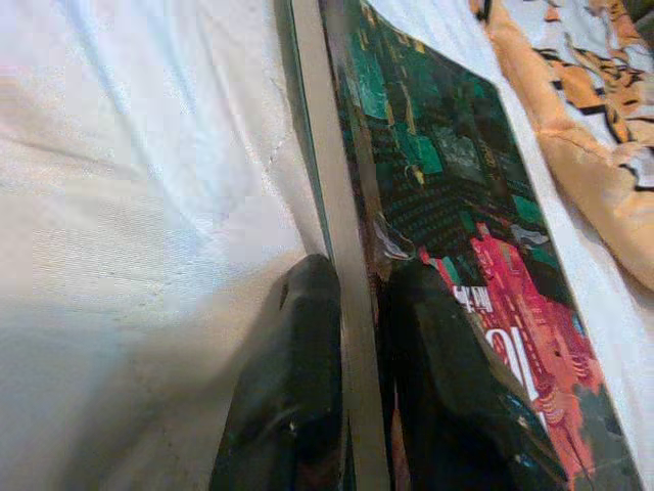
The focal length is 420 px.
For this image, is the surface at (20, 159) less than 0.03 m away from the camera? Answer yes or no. no
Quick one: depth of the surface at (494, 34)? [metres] about 0.274 m
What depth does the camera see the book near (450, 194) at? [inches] about 5.7 in
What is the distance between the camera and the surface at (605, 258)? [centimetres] about 22.7 cm
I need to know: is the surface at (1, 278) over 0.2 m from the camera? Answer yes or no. no
